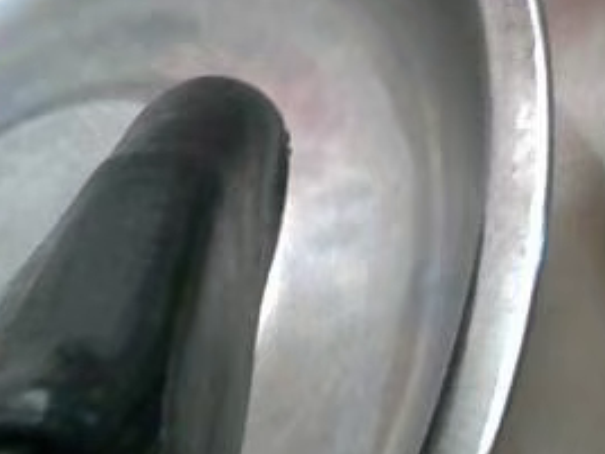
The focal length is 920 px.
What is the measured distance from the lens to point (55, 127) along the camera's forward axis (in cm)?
18.0

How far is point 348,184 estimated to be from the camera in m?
0.132

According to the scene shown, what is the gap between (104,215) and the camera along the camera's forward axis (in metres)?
0.070

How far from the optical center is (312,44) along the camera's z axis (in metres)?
0.148

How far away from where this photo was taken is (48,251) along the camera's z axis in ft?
0.225

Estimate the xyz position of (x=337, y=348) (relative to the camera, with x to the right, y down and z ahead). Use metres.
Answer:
(0.005, 0.016, 0.118)

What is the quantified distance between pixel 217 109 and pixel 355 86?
56 millimetres

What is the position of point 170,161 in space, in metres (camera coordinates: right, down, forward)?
(-0.010, -0.005, 0.075)

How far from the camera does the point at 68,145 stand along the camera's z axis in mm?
176

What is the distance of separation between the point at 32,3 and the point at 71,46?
1.2 cm

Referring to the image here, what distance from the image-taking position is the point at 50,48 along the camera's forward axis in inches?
7.31

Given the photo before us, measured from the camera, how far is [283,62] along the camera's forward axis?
0.152m

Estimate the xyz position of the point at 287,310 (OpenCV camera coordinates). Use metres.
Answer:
(-0.002, 0.011, 0.124)

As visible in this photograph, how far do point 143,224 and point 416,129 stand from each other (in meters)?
0.065

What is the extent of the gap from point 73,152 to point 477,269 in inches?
4.45

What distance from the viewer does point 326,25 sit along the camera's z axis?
14.7cm

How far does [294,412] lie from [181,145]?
0.163ft
